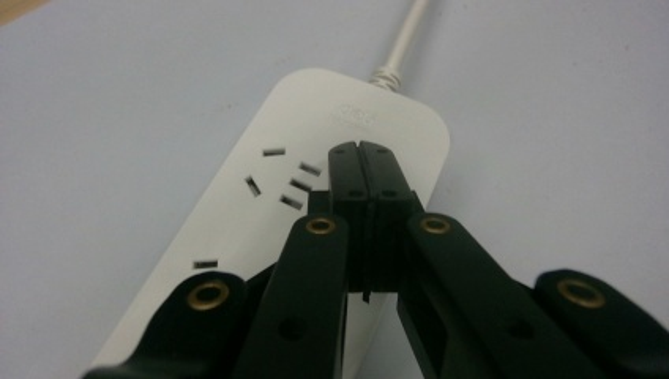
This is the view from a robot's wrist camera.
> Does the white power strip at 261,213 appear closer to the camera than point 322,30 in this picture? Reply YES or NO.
YES
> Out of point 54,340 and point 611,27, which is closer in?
Point 54,340
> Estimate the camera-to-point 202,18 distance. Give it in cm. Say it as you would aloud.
Nineteen centimetres
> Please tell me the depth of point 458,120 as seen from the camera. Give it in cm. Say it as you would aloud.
Fifteen centimetres
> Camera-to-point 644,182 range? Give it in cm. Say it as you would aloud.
Fourteen centimetres
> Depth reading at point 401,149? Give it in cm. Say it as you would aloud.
Twelve centimetres
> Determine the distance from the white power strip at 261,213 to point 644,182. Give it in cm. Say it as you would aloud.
Fifteen centimetres
